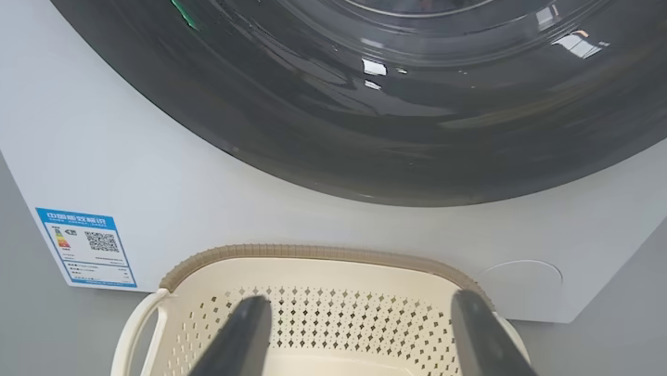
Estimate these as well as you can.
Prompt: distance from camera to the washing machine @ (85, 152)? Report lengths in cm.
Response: 36 cm.

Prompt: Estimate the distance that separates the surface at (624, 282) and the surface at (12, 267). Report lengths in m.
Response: 0.77 m.

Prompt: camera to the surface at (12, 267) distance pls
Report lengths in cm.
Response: 50 cm.

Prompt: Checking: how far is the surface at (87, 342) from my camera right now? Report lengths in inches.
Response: 18 in.

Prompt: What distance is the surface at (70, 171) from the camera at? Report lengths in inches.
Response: 15 in.

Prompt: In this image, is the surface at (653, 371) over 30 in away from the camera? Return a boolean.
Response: False

